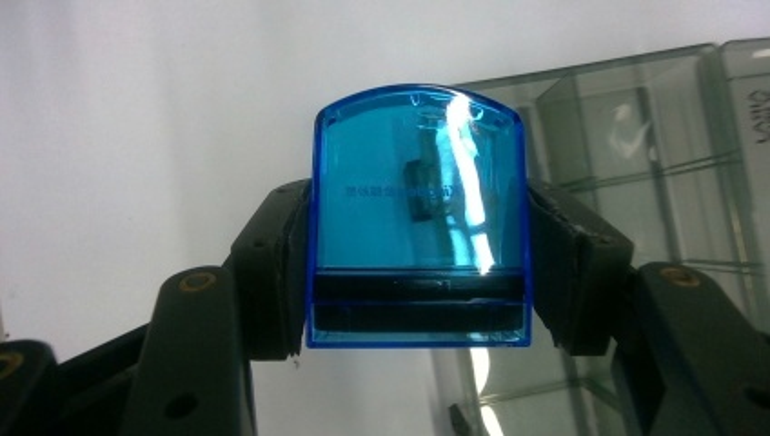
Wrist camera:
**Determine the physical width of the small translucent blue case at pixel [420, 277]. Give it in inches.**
1.9

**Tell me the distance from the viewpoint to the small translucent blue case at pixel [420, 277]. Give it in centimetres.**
8.8

